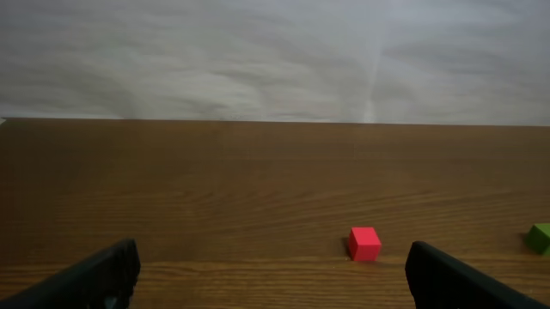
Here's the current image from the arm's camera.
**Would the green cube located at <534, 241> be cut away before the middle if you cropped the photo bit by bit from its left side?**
No.

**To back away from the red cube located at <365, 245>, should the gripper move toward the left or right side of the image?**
Left.

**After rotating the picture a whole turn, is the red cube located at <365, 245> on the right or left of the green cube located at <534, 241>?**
Left.

